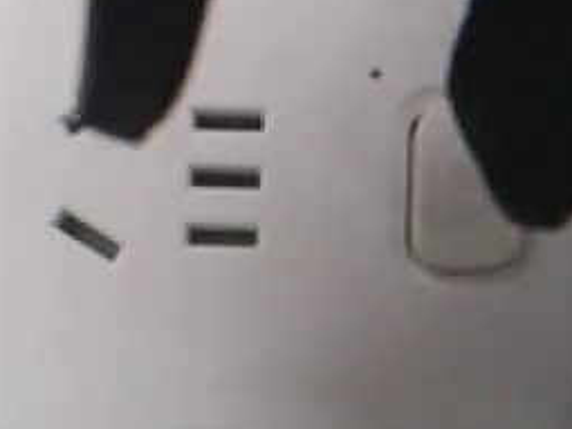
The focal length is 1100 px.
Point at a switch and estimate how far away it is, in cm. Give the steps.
Location: (456, 230)
Opposite edges: (409, 146), (483, 272)
Apparent span = sqrt((483 - 409)^2 + (272 - 146)^2) = 146 px
Physical span: about 1.5 cm
Distance = focal length * physical span / apparent span = 1100 * 1.5 / 146 = 11.3 cm
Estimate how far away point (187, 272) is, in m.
0.112
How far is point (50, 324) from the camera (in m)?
0.112
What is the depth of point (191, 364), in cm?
11.0
